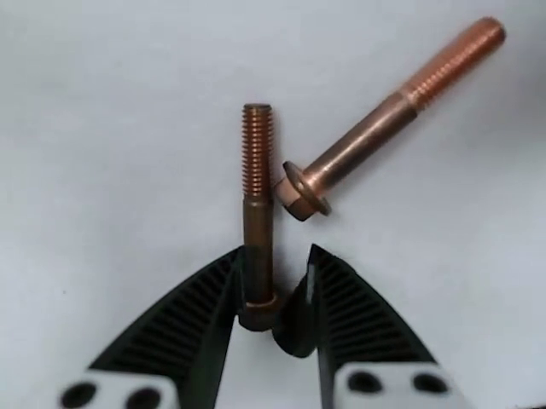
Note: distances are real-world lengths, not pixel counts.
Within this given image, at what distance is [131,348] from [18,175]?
0.270 feet

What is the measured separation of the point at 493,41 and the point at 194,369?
0.111m

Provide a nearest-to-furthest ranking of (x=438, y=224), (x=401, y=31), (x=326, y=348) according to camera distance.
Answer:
1. (x=326, y=348)
2. (x=401, y=31)
3. (x=438, y=224)

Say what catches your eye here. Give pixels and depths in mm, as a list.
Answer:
- copper bolt [258, 214]: 120 mm

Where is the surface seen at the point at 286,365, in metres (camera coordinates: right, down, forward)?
(0.005, 0.066, 0.159)

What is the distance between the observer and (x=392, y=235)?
134 mm

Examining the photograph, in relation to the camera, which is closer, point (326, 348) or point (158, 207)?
point (326, 348)

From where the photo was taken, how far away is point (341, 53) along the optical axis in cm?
11.2

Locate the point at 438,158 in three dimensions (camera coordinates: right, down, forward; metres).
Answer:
(0.053, -0.015, 0.123)

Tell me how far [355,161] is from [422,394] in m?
0.063

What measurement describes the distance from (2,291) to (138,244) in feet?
0.202

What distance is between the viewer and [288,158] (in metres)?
0.125

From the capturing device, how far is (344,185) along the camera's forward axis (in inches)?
5.02

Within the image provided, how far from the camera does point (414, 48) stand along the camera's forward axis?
11.1 cm

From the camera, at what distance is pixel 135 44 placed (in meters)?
0.114

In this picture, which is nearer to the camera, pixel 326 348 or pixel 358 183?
pixel 326 348

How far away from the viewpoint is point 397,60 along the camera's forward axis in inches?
4.43

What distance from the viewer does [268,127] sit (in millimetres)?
115
